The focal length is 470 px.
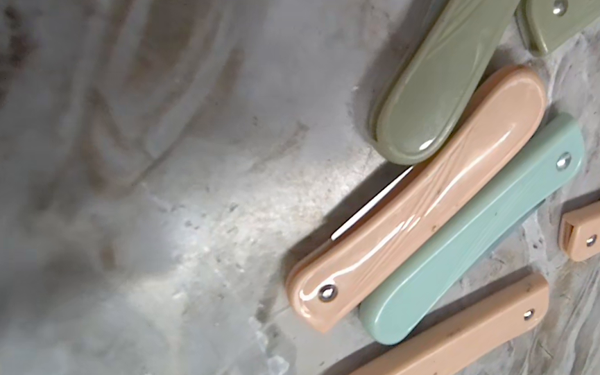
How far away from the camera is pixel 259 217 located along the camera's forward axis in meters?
0.14

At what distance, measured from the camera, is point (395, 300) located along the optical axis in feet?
0.48

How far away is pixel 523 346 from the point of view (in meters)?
0.19

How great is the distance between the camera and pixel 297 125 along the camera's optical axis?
0.419 feet

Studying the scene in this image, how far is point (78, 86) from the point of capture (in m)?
0.11

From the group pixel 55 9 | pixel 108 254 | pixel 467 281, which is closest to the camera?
pixel 55 9

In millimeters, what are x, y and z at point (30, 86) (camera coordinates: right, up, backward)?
(-51, 19, -112)

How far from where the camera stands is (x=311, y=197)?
0.14 metres

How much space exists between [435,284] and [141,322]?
3.31 inches

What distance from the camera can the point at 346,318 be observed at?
6.13 inches

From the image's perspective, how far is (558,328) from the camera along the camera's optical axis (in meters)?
0.19

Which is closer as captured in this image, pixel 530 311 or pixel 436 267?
pixel 436 267

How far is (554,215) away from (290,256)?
103 millimetres

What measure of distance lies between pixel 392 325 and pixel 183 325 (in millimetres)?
61

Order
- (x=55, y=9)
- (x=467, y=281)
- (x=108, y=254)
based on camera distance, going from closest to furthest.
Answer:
(x=55, y=9)
(x=108, y=254)
(x=467, y=281)

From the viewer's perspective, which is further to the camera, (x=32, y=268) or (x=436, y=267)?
(x=436, y=267)

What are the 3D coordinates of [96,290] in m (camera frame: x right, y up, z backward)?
(-0.046, -0.023, -0.131)

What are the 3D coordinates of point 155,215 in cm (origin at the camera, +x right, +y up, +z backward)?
(-3.2, -0.7, -12.8)

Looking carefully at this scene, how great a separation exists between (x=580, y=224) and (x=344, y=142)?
10.0 cm

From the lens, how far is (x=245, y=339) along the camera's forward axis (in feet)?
0.48

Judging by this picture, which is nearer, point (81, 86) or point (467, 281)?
point (81, 86)

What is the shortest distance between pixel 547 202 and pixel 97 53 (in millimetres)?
146

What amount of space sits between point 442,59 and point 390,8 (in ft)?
0.06
